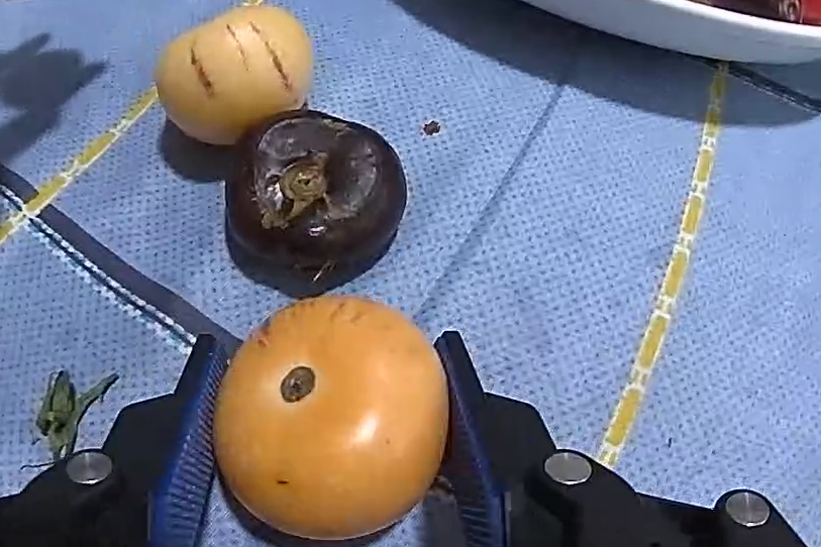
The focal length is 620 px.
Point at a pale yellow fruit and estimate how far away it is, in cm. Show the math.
Pixel: (234, 73)
Endpoints: (165, 110), (309, 38)
Apparent span = √((309 - 165)² + (110 - 38)²) = 161 px
True span ≈ 4.0 cm
Distance from the camera = focal length · true span / apparent span = 620 · 4.0 / 161 = 15.4 cm
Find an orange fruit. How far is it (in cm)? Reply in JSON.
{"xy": [328, 416], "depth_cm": 9.5}
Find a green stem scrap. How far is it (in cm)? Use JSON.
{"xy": [66, 406], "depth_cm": 12.2}
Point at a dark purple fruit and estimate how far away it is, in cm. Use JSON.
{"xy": [315, 194], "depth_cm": 13.4}
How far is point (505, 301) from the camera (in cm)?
13.6
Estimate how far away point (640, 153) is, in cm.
16.1
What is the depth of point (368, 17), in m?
0.202
